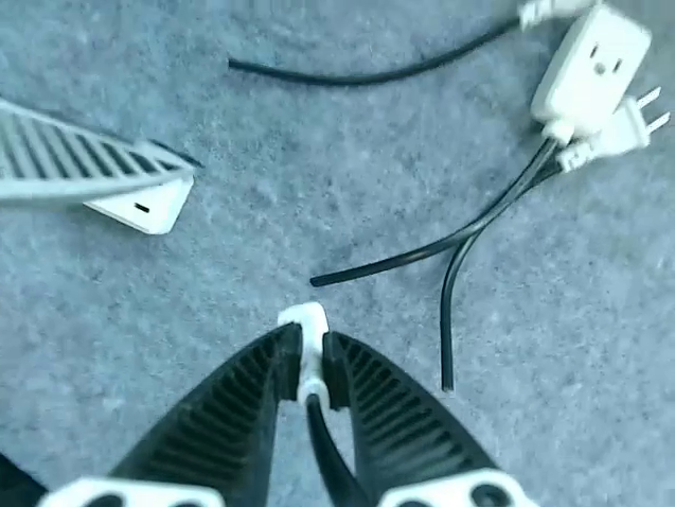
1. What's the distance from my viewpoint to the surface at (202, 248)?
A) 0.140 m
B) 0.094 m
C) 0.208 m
C)
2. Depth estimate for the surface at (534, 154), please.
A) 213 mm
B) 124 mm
A)
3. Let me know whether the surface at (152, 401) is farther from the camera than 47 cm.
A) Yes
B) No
B)
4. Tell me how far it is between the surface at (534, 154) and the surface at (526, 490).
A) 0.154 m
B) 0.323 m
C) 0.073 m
A)
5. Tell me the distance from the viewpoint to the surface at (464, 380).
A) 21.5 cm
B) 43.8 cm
A)
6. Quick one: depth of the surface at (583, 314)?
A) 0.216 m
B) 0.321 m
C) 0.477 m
A)
